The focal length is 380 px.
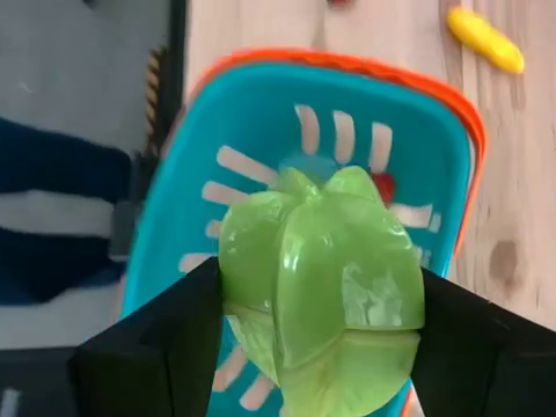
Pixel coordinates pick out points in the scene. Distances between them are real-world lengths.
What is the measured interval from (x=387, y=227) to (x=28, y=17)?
1.968 m

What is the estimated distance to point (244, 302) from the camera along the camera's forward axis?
9.4 cm

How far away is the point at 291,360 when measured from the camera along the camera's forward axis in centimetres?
8.5

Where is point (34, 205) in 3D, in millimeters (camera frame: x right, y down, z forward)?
(-924, -11, 1404)

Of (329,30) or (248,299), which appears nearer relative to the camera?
(248,299)

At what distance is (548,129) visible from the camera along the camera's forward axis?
25.8 centimetres

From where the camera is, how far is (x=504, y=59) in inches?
10.24

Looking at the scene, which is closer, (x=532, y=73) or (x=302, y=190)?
(x=302, y=190)

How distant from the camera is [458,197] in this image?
17.5 cm

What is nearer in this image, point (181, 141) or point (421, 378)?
point (421, 378)

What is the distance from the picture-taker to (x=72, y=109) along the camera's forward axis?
1.422 m

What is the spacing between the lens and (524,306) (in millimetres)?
251

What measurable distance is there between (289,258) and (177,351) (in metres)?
0.030

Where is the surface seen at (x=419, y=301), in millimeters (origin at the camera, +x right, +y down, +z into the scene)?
(32, 21, 84)

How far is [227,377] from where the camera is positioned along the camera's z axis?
0.268m

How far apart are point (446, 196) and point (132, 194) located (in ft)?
0.707

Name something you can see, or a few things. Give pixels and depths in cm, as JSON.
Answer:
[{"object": "pale green leafy produce", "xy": [321, 291], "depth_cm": 8.4}]
